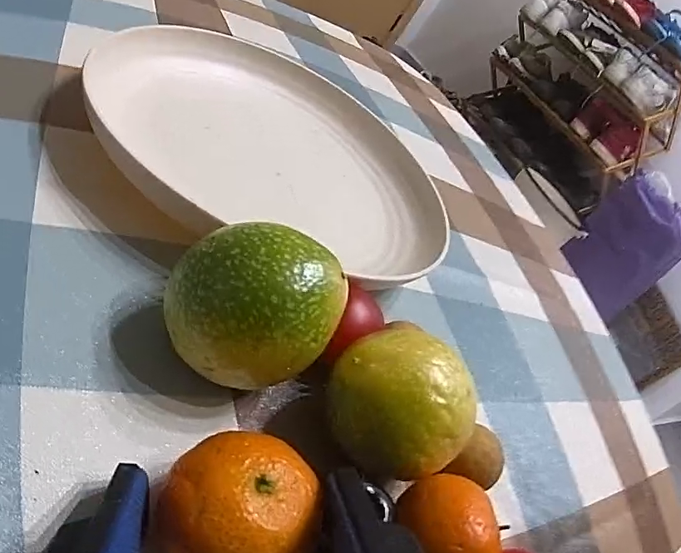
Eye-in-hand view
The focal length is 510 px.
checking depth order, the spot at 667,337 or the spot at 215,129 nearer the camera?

The spot at 215,129

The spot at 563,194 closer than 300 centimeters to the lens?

Yes

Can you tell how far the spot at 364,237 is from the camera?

25.2 centimeters

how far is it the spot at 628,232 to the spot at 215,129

131.0 centimeters

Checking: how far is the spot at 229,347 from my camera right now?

12.7 centimeters

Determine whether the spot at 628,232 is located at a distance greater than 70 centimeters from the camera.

Yes

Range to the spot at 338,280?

14.2 centimeters

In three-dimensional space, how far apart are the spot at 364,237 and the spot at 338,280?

11.3 centimeters

